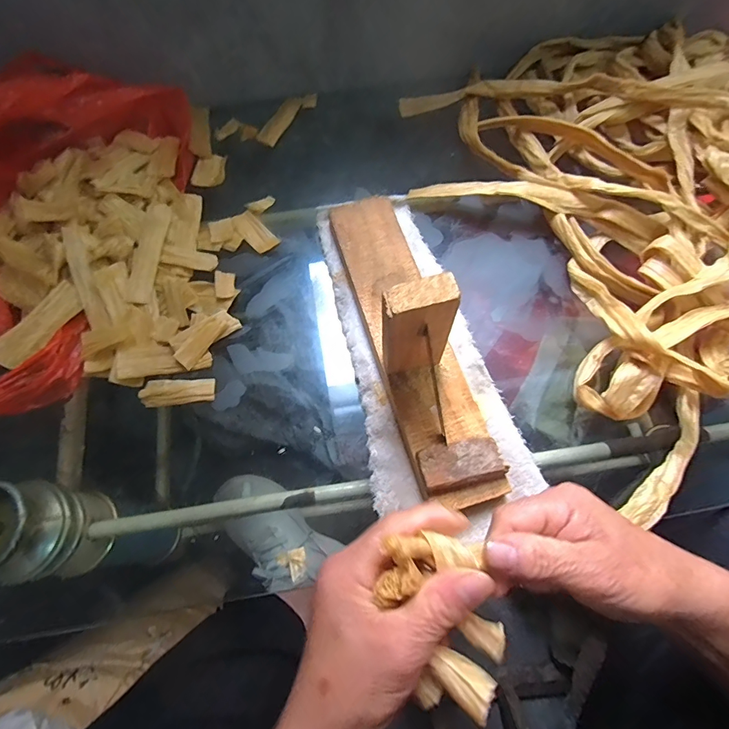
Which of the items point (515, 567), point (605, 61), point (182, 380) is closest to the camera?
point (515, 567)

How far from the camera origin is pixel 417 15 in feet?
1.361

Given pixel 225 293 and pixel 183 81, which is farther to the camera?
pixel 183 81

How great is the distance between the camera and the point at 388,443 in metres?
0.331

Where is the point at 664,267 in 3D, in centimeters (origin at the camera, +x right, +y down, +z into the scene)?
(24.7, -8.1, 35.7)

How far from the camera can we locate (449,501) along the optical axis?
29.9 cm

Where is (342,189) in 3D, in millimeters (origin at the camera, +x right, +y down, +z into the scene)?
(-24, -182, 432)

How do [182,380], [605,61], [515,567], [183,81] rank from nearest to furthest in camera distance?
[515,567] < [182,380] < [183,81] < [605,61]

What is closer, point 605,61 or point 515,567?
point 515,567

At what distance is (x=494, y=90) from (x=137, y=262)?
408 mm

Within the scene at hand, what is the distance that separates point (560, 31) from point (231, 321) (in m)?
0.497

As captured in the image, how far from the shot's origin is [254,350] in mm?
362

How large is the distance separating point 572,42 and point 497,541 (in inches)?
21.57

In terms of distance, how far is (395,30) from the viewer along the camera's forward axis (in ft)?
1.399

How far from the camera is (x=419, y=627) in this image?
0.210 metres

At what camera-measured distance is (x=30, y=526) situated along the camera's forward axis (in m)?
0.342

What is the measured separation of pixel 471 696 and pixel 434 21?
0.553 m

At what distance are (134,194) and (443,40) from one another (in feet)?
1.178

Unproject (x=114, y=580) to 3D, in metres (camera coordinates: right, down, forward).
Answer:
(-0.337, 0.289, 0.567)

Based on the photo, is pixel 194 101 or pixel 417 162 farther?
pixel 417 162

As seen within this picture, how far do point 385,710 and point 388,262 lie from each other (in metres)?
0.301

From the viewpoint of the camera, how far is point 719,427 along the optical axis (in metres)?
0.447

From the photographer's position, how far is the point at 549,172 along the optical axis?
16.04 inches
